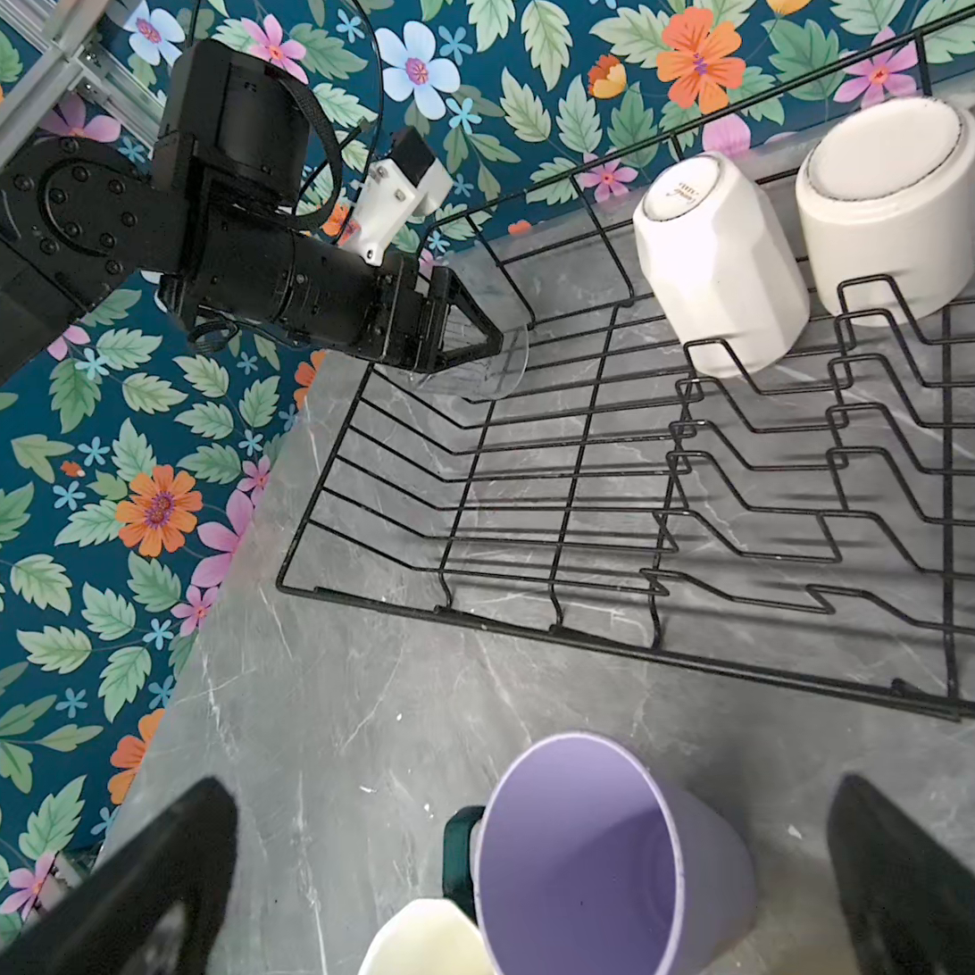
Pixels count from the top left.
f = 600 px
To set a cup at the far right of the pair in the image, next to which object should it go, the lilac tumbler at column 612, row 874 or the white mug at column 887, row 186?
The white mug
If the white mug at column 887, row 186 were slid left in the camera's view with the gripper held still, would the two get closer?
Yes
